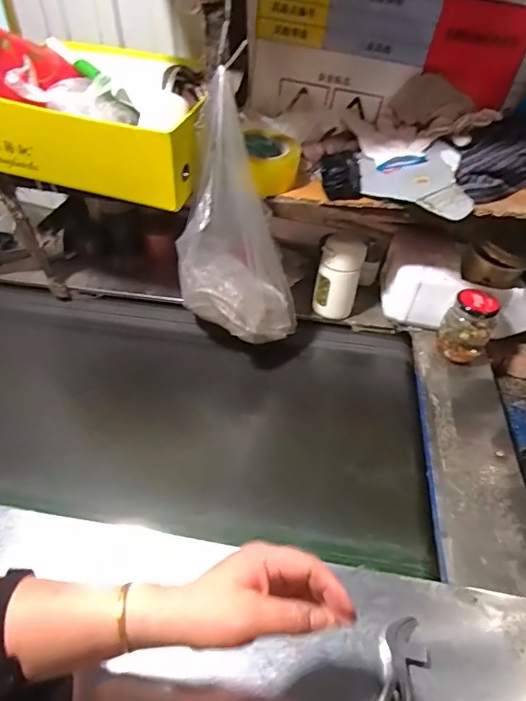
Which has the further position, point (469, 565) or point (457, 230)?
point (457, 230)

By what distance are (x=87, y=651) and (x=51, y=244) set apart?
0.790 meters

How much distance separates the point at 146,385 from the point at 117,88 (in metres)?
0.473

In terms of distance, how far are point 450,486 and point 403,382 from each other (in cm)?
21.4

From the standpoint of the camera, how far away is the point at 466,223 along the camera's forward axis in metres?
0.944

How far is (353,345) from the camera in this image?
0.910m

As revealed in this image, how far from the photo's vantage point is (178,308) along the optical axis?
95.2 centimetres

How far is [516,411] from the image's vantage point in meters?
0.861

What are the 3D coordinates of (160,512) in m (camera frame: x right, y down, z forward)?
(-0.143, 0.227, 0.673)

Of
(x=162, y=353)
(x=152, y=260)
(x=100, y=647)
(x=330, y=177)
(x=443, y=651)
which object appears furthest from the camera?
(x=152, y=260)

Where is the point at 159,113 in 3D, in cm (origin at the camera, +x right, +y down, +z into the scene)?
(-16.6, -38.0, 77.2)

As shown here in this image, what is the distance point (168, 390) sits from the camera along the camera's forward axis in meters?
0.851

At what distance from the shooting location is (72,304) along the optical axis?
973 millimetres

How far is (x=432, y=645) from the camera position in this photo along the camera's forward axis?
1.718ft

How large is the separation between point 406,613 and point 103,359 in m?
0.642

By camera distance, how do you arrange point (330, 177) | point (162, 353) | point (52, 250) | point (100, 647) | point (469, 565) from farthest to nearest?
point (52, 250)
point (162, 353)
point (330, 177)
point (469, 565)
point (100, 647)

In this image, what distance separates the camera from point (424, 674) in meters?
0.505

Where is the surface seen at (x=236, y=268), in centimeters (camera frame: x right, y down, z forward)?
(-4.2, -13.2, 77.6)

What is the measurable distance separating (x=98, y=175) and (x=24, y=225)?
258 millimetres

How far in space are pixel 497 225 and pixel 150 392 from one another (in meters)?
0.724

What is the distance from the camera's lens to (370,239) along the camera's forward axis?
1.016 meters

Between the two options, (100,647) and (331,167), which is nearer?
(100,647)
